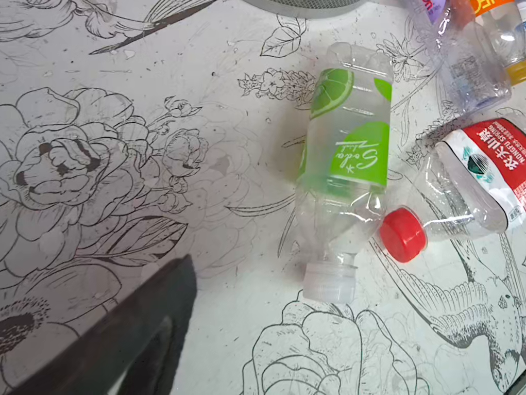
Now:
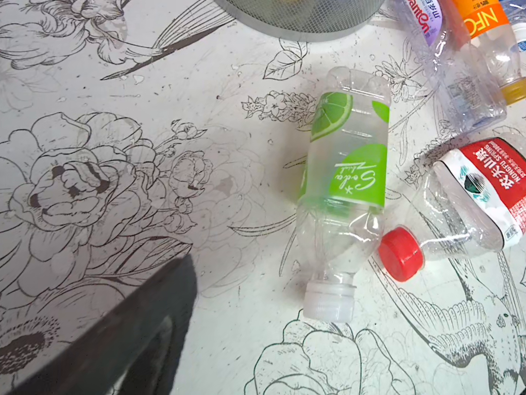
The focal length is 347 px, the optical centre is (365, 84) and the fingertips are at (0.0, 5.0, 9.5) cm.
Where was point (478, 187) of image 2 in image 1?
[481, 168]
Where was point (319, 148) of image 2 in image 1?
[319, 126]
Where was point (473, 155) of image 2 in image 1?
[476, 136]
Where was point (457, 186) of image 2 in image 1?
[460, 167]
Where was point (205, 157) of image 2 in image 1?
[200, 135]
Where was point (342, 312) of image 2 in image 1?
[343, 293]
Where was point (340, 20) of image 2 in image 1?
out of view
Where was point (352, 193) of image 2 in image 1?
[354, 172]
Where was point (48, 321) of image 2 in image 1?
[37, 301]
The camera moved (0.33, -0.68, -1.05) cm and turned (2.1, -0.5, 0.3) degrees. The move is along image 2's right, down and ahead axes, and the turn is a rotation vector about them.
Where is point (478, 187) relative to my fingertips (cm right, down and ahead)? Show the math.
Same point in image 1: (481, 168)
Lens distortion: small
Without the rotation = (481, 168) rotated by (-2.1, 0.5, -0.3) degrees = (486, 181)
Disparity in x = 486 - 478 = 8 px, too small to triangulate
Depth by eye ≈ 30.0 cm
Right of the camera ≈ 9.8 cm
Down from the camera ≈ 8.4 cm
From the fingertips = (right, down, depth) - fingertips = (9.8, 8.4, 30.0) - (0.0, 5.0, 9.5) = (9.8, 3.4, 20.5) cm
Between the fingers? no
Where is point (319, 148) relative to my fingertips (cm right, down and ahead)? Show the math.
Same point in image 1: (319, 126)
Lens distortion: small
Without the rotation = (319, 126) rotated by (-2.1, 0.5, -0.3) degrees = (322, 139)
Disparity in y = 139 - 148 = -9 px, too small to triangulate
Depth by eye ≈ 24.6 cm
Right of the camera ≈ -3.2 cm
Down from the camera ≈ 4.2 cm
From the fingertips = (right, down, depth) - fingertips = (-3.2, 4.2, 24.6) - (0.0, 5.0, 9.5) = (-3.2, -0.8, 15.1) cm
Between the fingers? no
